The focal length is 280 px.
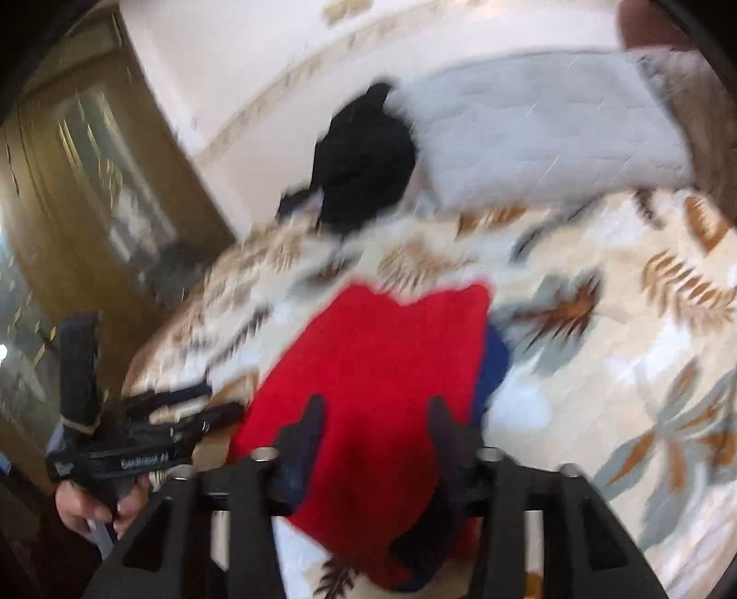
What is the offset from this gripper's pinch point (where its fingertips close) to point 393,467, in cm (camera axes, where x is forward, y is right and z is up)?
(1.7, 1.0, -4.4)

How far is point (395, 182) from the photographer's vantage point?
1.949ft

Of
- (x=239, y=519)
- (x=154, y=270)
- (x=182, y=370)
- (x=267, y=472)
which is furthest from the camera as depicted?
(x=154, y=270)

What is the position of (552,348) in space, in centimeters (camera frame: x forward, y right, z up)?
(22.1, 16.2, -2.1)

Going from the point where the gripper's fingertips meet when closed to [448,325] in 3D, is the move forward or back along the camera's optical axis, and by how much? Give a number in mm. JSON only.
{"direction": "forward", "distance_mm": 80}

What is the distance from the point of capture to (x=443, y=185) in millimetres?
424

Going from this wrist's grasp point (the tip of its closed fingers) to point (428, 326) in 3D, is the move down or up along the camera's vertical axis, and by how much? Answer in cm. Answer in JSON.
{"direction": "up", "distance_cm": 3.5}

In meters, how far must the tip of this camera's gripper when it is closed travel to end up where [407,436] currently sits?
0.04

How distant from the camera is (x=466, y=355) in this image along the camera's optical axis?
0.18 meters

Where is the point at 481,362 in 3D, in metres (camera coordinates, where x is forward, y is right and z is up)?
(0.178, 0.071, -0.025)

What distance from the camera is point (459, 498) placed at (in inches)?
2.61

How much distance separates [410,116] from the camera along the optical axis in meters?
0.45

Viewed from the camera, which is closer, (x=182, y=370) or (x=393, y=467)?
(x=393, y=467)

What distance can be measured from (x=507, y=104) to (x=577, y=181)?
0.19m

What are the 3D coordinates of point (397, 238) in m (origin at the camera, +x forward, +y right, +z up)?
(0.504, 0.043, 0.158)

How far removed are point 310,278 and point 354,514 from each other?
455 mm

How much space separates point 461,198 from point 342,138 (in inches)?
18.57

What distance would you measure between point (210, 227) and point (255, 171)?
378 millimetres

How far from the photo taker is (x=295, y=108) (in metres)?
0.81

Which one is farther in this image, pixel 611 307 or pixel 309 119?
pixel 309 119

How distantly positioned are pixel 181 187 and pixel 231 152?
304 mm

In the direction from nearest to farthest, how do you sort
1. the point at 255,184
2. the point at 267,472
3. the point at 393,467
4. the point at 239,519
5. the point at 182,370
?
the point at 239,519 < the point at 267,472 < the point at 393,467 < the point at 182,370 < the point at 255,184

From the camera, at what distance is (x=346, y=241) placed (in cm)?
59.5

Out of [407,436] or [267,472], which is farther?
[407,436]

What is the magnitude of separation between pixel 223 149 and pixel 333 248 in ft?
3.41

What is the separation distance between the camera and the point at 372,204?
0.61m

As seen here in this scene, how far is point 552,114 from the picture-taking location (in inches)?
12.12
